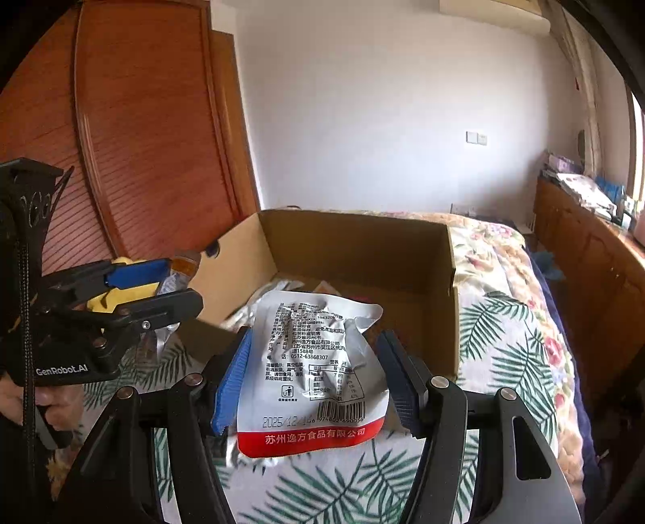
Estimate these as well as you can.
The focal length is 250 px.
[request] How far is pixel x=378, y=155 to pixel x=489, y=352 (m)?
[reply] 1.823m
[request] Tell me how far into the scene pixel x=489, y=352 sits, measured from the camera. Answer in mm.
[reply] 254mm
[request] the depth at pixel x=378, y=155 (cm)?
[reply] 176.5cm
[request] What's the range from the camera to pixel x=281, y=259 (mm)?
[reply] 444mm
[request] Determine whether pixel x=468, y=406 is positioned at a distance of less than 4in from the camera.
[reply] yes
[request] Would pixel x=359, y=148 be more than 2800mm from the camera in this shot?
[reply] no
